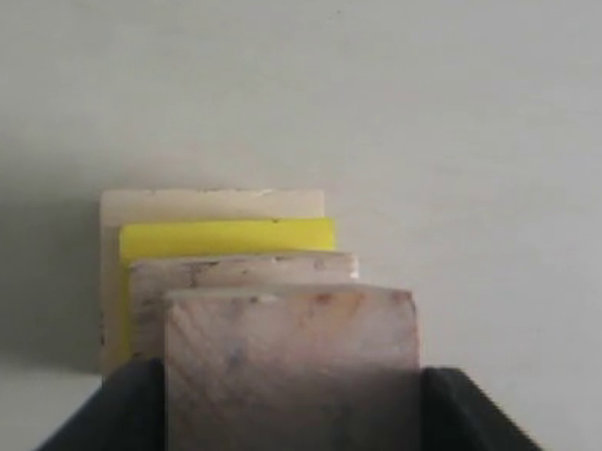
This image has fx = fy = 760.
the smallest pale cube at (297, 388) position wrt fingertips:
0 centimeters to the left; 1 centimeter up; 1 centimeter back
